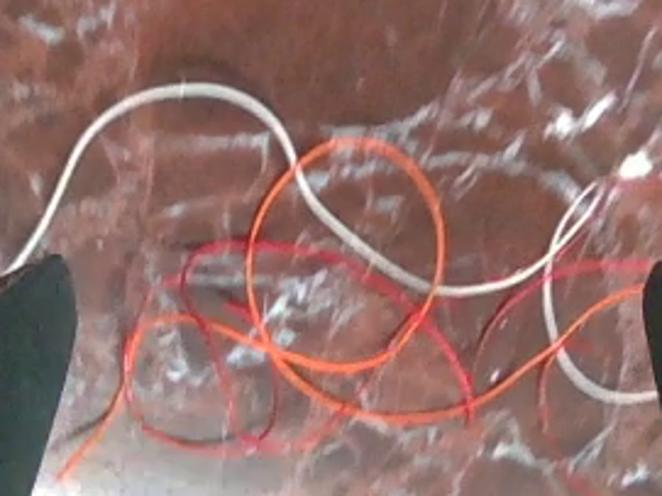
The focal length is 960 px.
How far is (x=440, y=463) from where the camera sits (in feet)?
1.46

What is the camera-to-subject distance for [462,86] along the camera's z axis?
41.0cm

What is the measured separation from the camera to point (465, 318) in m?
0.43

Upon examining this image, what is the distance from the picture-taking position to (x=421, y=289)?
421 mm

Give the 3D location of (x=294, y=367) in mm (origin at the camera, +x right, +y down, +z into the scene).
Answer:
(-15, 49, 402)

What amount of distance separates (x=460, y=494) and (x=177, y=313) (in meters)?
0.17

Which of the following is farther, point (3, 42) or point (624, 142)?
point (624, 142)

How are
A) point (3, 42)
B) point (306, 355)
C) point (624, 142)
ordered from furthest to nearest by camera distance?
1. point (624, 142)
2. point (306, 355)
3. point (3, 42)

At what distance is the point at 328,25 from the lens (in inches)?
14.83

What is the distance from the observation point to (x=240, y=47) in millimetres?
363

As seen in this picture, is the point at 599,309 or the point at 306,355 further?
the point at 599,309

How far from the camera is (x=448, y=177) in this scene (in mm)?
416

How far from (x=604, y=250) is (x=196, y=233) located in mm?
207

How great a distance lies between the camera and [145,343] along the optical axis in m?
0.37

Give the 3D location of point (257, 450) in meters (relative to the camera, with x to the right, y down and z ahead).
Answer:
(-0.030, 0.082, 0.402)

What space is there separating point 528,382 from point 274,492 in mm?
133

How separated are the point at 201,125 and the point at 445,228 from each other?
12.1 centimetres

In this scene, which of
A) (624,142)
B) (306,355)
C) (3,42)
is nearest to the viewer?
(3,42)

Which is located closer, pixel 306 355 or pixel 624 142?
pixel 306 355

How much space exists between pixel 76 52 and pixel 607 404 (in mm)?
310

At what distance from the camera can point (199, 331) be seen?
14.96 inches

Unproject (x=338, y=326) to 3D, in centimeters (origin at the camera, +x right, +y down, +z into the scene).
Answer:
(0.3, 3.2, 40.7)

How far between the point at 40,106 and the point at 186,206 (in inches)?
2.59
